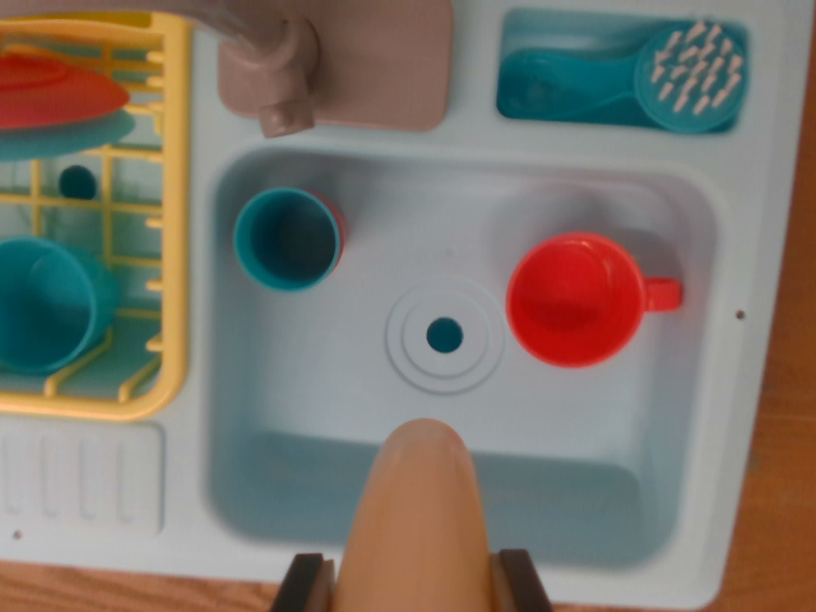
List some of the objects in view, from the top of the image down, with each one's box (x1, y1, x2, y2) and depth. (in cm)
- toy sink: [0, 0, 812, 608], 38.6 cm
- brown toy faucet: [0, 0, 319, 138], 23.9 cm
- yellow dish rack: [0, 14, 191, 421], 36.4 cm
- teal brush: [497, 22, 747, 134], 28.9 cm
- red plate: [0, 55, 129, 130], 27.2 cm
- teal cup: [233, 187, 346, 292], 35.9 cm
- red cup: [506, 233, 682, 367], 36.9 cm
- teal cup: [0, 237, 119, 375], 37.3 cm

